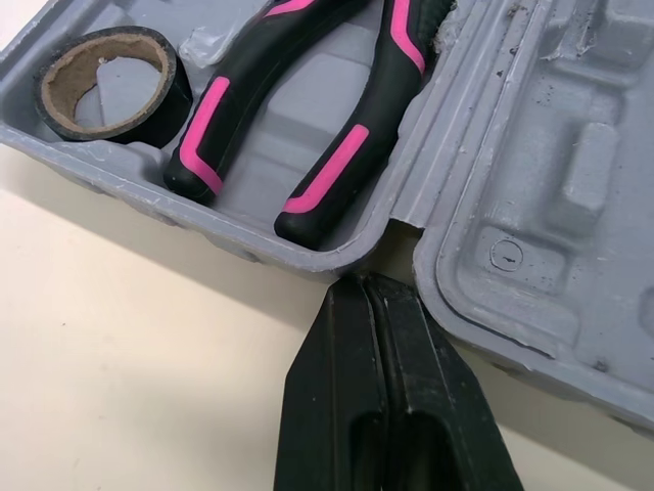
Jaw opening for the black tape roll @ 107,81?

44mm.

How distant is the black tape roll @ 107,81 from the pink-handled pliers @ 343,155?

80mm.

Next: the black tape roll @ 107,81 or the pink-handled pliers @ 343,155, which is closer to the camera?

The pink-handled pliers.

